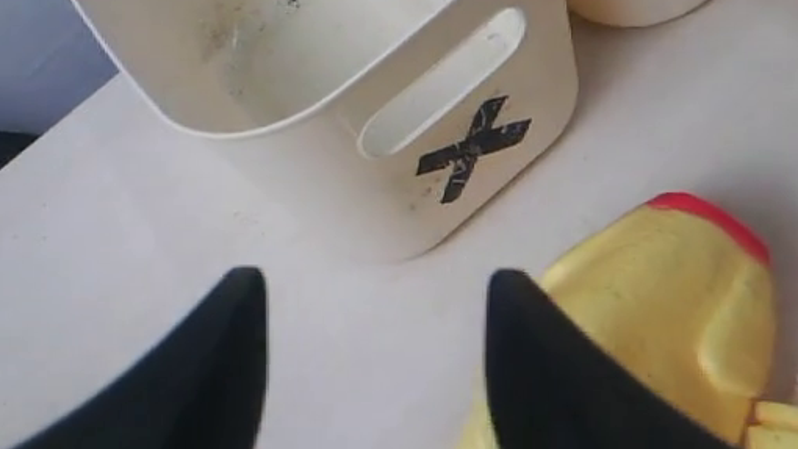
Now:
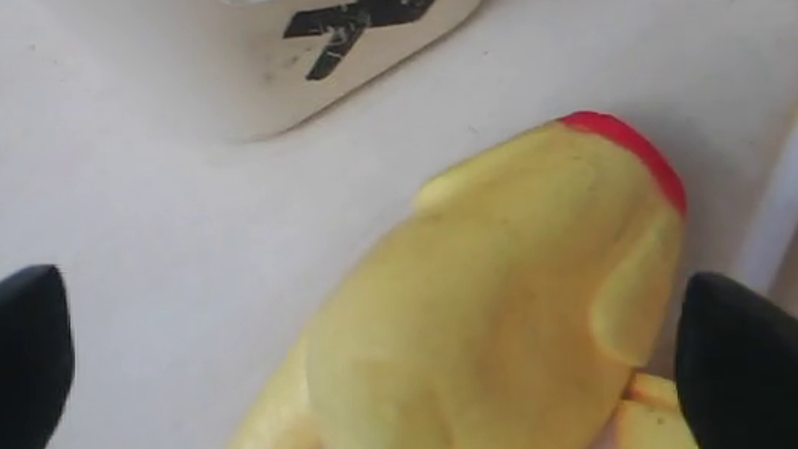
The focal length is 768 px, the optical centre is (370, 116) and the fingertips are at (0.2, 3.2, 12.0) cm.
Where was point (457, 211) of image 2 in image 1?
[572, 286]
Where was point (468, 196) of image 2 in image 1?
[579, 273]
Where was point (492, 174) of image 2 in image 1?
[595, 254]
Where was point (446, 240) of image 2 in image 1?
[564, 308]
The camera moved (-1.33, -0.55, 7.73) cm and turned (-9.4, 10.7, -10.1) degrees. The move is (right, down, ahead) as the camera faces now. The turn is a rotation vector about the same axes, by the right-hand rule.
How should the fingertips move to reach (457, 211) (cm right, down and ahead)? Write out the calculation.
Match in image 1: (572, 286)
Lens distortion: small
With the camera's turn undone = (572, 286) rotated by (9.4, -10.7, 10.1) degrees = (401, 173)
Shift in x = 401 − 457 = -56 px
Pixels from centre = 401 − 370 = 31 px
Depth = (focal length × move right − pixels from centre × move ahead) ÷ shift = (768 × (-1.33) − 31 × 7.73) ÷ (-56) = (-1021.44 − 239.63) ÷ (-56) = -1261.07 ÷ (-56) = 22.5 cm
Right of the camera = (x − centre x) × depth ÷ focal length = (457 − 370) × 22.5 ÷ 768 = 2.5 cm
Down from the camera = (y − centre y) × depth ÷ focal length = (211 − 116) × 22.5 ÷ 768 = 2.8 cm
From the fingertips = (right, down, depth) − fingertips = (2.5, 2.8, 22.5) − (0.2, 3.2, 12.0) = (2.3, -0.4, 10.5) cm
Between the fingers? no
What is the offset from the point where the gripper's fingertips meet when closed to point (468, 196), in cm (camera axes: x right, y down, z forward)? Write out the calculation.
Match in image 1: (579, 273)
Lens distortion: small
With the camera's turn undone = (579, 273) rotated by (9.4, -10.7, 10.1) degrees = (410, 163)
Shift in x = 410 − 468 = -58 px
Pixels from centre = 410 − 370 = 40 px
Depth = (focal length × move right − pixels from centre × move ahead) ÷ shift = (768 × (-1.33) − 40 × 7.73) ÷ (-58) = (-1021.44 − 309.2) ÷ (-58) = -1330.64 ÷ (-58) = 22.9 cm
Right of the camera = (x − centre x) × depth ÷ focal length = (468 − 370) × 22.9 ÷ 768 = 2.9 cm
Down from the camera = (y − centre y) × depth ÷ focal length = (196 − 116) × 22.9 ÷ 768 = 2.4 cm
From the fingertips = (right, down, depth) − fingertips = (2.9, 2.4, 22.9) − (0.2, 3.2, 12.0) = (2.7, -0.8, 10.9) cm
Between the fingers? no
